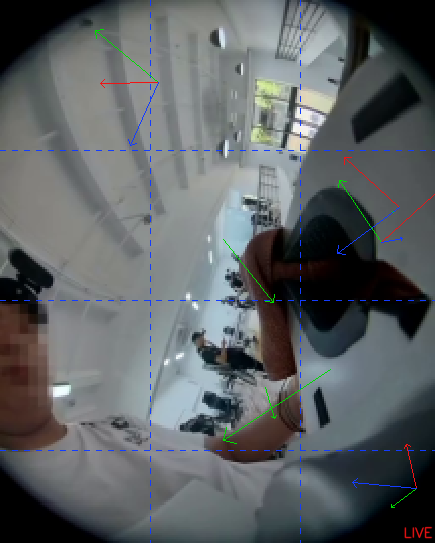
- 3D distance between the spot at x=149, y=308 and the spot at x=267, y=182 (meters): 6.6
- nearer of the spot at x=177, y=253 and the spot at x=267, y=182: spot at x=177, y=253
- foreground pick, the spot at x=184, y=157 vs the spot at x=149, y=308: spot at x=149, y=308
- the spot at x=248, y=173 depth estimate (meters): 5.5
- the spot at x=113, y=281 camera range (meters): 2.2
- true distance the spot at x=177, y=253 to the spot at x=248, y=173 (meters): 5.7
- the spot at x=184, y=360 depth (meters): 5.8
